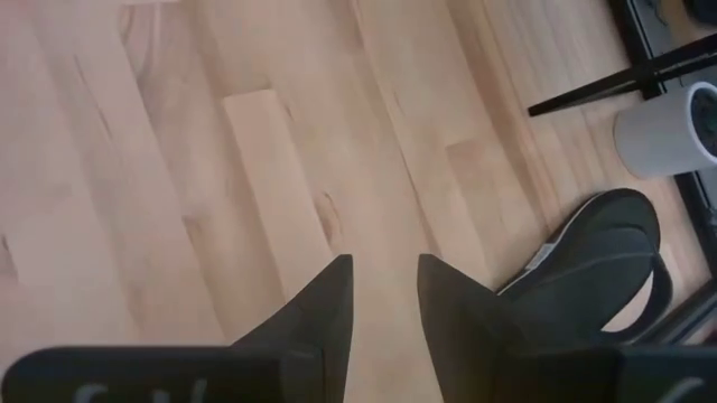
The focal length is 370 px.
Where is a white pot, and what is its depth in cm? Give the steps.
Pixel: (672, 133)
Opposite edges: (665, 93), (665, 176)
Size in the image = 176 - 93 = 83 px
Real size ~ 9.4 cm
Depth = focal length * real size / size in the image = 370 * 9.4 / 83 = 41.9 cm
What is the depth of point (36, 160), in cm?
22.3
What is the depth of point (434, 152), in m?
0.337
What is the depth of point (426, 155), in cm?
33.3
